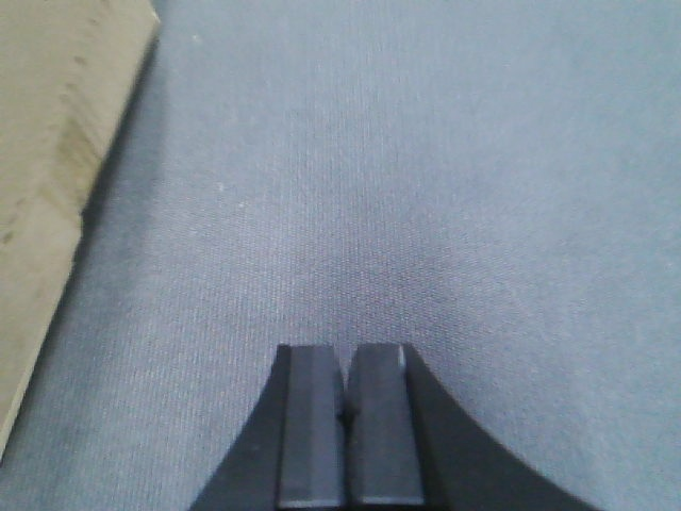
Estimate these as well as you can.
farther from camera: the point at column 348, row 301 or the point at column 283, row 131?
Answer:
the point at column 283, row 131
Tell me the distance from the viewpoint to the point at column 492, row 125.
Answer:
32.2 cm
How far off is the point at column 304, row 278 from whoever took this picture?
Answer:
27.7 cm
For this image, determine the depth of the point at column 260, row 191.
Answer:
30.4 cm
For this image, is the point at column 575, row 166 less than 70 cm away from the camera? Answer yes or no.
Answer:
yes
